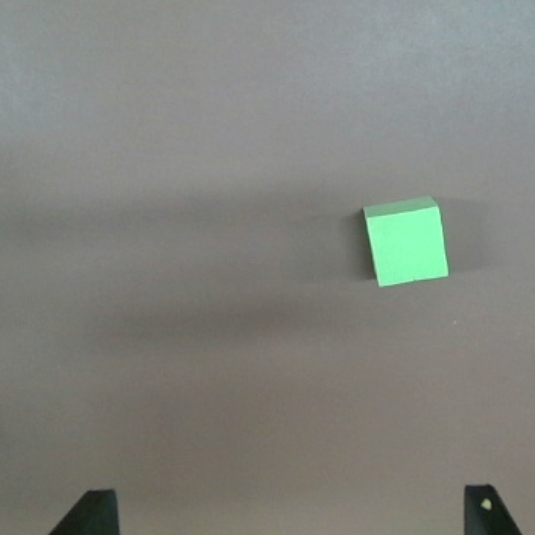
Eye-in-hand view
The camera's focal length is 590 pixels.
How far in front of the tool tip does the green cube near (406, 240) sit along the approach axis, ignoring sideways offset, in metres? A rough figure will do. 0.33 m.
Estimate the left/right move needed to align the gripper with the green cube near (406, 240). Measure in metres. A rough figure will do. 0.07 m to the right.
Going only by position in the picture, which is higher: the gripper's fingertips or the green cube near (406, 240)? The green cube near (406, 240).
